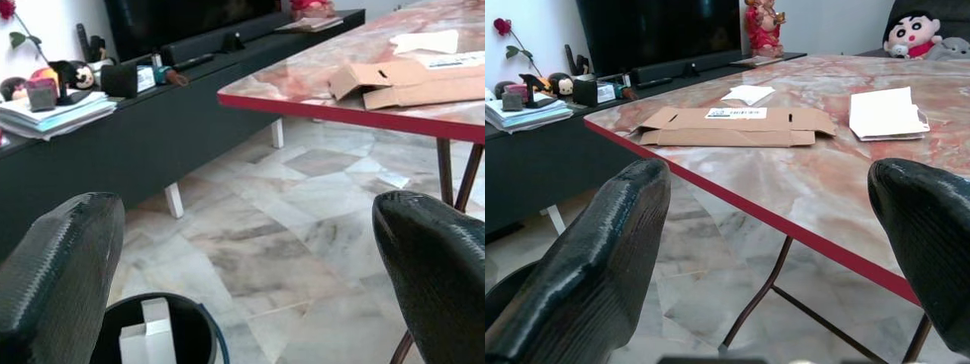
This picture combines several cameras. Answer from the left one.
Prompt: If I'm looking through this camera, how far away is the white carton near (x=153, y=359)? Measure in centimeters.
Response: 80.6 cm.

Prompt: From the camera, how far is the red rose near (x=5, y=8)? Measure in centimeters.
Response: 123.1 cm.

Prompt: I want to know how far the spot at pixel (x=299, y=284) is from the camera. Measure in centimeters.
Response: 121.2 cm.

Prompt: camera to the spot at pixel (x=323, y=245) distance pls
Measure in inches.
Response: 53.4 in.

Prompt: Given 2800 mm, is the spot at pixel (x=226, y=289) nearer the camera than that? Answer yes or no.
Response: Yes.

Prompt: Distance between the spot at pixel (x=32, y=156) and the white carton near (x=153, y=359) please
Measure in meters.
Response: 0.584 m.

